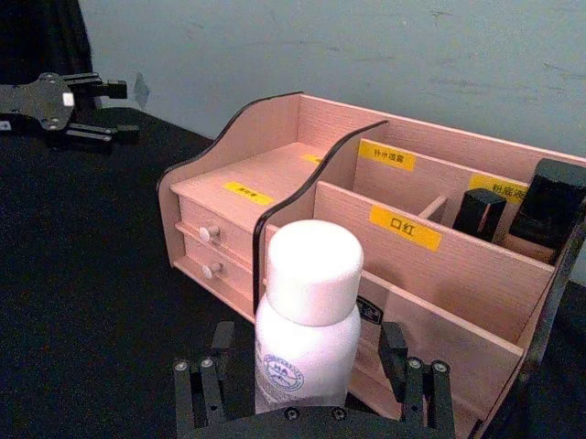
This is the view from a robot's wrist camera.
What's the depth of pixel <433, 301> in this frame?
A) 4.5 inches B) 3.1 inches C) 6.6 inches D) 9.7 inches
D)
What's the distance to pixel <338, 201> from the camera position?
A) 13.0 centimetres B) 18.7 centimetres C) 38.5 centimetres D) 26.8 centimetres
D)
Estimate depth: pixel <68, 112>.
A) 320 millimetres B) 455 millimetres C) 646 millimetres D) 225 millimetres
A)
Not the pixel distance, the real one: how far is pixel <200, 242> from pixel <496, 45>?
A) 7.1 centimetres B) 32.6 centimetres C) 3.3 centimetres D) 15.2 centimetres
B)
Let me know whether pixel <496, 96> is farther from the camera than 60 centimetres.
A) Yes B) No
B)
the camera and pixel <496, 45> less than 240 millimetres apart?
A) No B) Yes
A)
